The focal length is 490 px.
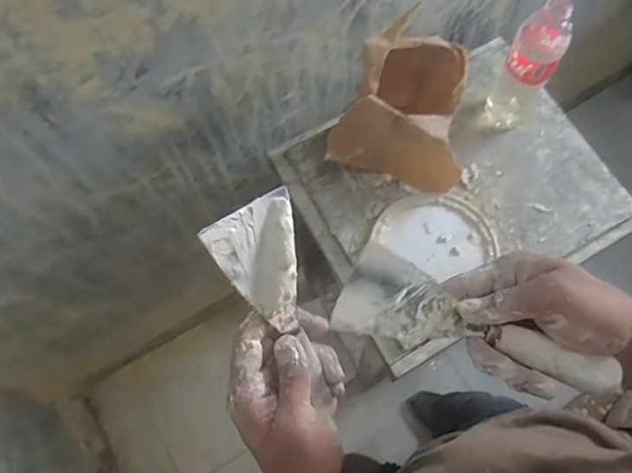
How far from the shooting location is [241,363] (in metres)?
0.320

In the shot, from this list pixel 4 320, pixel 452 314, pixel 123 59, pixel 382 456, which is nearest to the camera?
pixel 452 314

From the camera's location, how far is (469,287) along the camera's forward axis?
1.064 ft

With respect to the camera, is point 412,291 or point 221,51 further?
point 221,51

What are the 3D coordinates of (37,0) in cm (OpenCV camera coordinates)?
(-25.8, -22.1, 48.1)

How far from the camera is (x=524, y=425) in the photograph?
19.42 inches

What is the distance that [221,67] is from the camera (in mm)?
675

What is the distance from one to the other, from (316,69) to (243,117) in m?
0.140

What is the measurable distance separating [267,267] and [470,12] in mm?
768

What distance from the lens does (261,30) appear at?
2.156 feet

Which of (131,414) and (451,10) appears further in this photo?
(131,414)

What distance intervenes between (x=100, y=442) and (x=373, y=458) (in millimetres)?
742

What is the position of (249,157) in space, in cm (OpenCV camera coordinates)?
(-11.8, -14.3, 89.7)

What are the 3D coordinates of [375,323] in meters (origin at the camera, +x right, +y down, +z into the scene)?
(0.041, 0.058, 0.325)

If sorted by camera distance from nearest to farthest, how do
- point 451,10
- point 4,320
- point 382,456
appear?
point 451,10 → point 4,320 → point 382,456

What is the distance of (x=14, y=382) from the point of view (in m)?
1.260

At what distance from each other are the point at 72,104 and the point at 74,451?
1036 millimetres

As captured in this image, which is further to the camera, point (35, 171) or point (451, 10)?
point (451, 10)

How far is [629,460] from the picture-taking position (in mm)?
298

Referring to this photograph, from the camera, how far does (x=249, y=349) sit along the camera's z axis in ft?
1.060

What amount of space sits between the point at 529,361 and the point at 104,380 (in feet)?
4.505

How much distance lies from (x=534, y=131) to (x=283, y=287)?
0.590 m

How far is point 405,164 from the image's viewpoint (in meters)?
0.684
